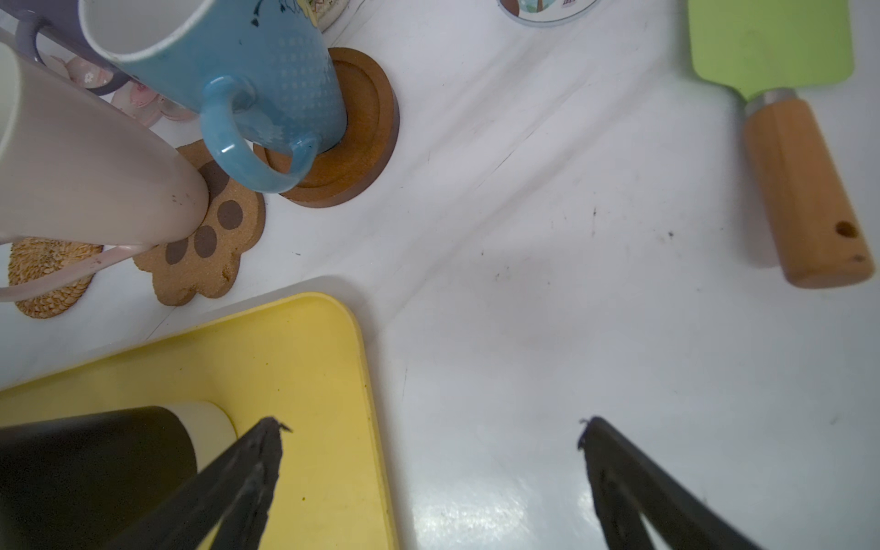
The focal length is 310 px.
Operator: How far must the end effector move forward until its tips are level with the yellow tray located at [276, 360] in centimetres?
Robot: 9.0 centimeters ahead.
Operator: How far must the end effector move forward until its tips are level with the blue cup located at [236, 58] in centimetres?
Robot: 8.3 centimeters ahead.
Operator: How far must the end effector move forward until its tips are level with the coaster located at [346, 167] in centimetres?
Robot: 14.8 centimeters ahead.
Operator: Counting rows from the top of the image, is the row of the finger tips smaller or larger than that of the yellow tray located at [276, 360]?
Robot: The row number is larger for the finger tips.
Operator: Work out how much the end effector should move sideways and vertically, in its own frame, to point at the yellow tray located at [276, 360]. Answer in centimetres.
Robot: Shift 9.6 centimeters left and 5.6 centimeters down.
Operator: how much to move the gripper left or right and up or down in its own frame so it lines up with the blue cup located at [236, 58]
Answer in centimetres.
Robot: Go 7.4 centimeters left and 9.9 centimeters up.
